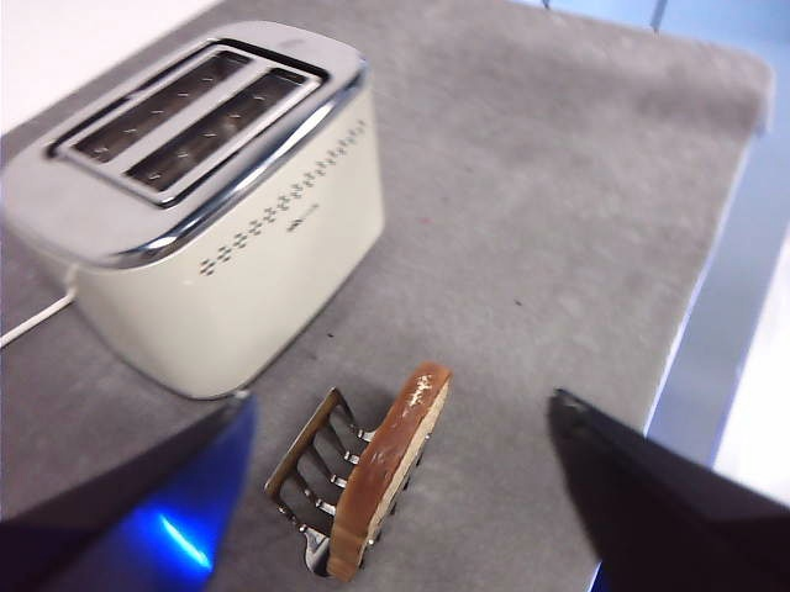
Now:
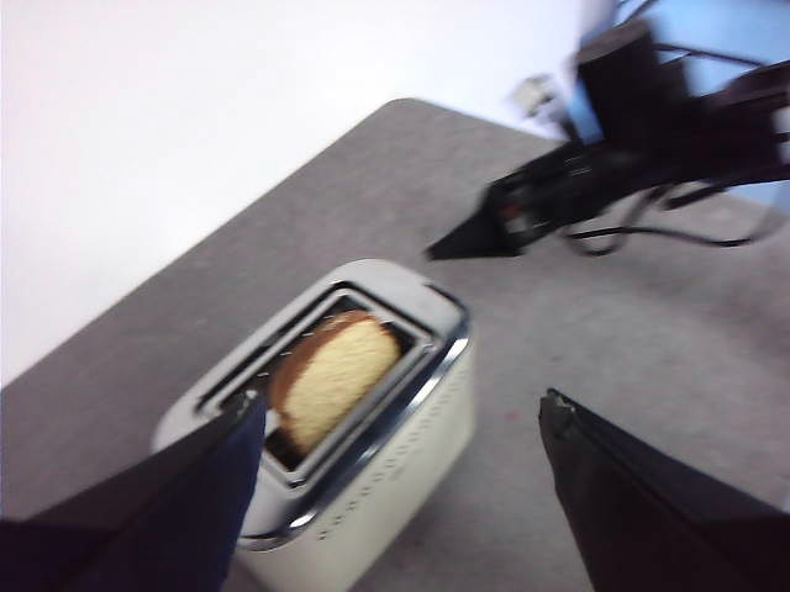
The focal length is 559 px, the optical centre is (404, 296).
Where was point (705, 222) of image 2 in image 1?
[609, 48]
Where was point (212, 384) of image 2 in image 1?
[66, 130]
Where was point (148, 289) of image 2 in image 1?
[8, 134]
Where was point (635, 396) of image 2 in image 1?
[547, 194]
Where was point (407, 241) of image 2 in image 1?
hidden
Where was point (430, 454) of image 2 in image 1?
[332, 222]
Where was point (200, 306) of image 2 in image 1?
hidden
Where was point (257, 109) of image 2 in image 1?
out of view
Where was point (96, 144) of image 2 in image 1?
out of view
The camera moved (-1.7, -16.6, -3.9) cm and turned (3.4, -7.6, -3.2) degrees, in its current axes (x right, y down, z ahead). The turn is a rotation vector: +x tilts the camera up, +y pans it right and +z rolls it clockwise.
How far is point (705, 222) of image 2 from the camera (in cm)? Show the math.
Same point in image 1: (609, 48)
Lens distortion: small
Corrected for the turn = (609, 48) rotated by (-3.4, 7.6, 3.2) degrees = (705, 87)
Shift in y = 87 - 222 = -135 px
Pixels from centre = 87 - 296 = -209 px
Depth = (focal length * move down - pixels from centre * move ahead) / shift = (559 * (-16.6) - (-209) * (-3.9)) / (-135) = (-9279.4 - 815.1) / (-135) = -10094.5 / (-135) = 74.8 cm
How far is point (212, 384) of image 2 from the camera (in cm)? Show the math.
Same point in image 1: (66, 130)
Lens distortion: small
Corrected for the turn = (66, 130) rotated by (-3.4, 7.6, 3.2) degrees = (172, 160)
Shift in y = 160 - 384 = -224 px
Pixels from centre = 160 - 296 = -136 px
Depth = (focal length * move down - pixels from centre * move ahead) / shift = (559 * (-16.6) - (-136) * (-3.9)) / (-224) = (-9279.4 - 530.4) / (-224) = -9809.8 / (-224) = 43.8 cm
